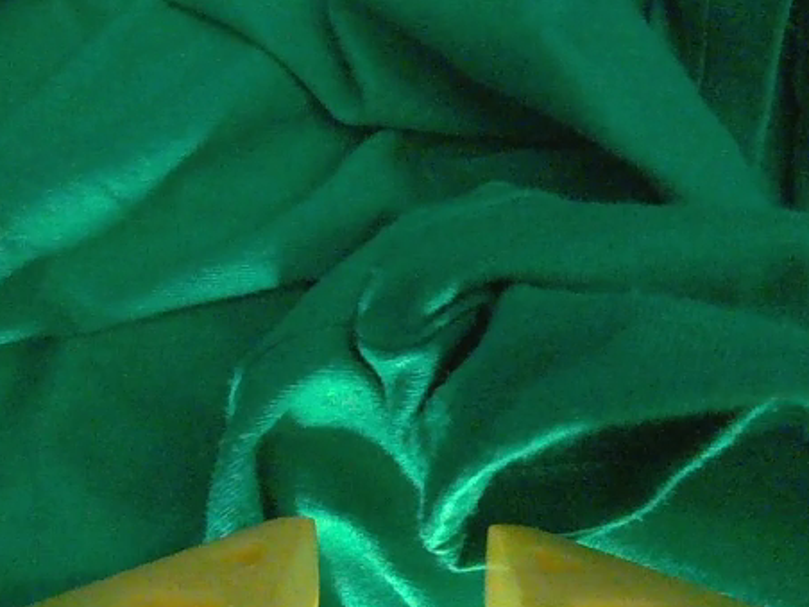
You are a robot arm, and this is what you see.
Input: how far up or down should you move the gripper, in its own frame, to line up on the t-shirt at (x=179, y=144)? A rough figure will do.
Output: Move 4 cm up.
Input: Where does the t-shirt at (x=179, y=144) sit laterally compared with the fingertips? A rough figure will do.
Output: 4 cm to the left, approximately.
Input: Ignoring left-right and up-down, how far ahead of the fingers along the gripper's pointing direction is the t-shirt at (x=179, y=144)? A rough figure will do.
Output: 7 cm along the approach axis.
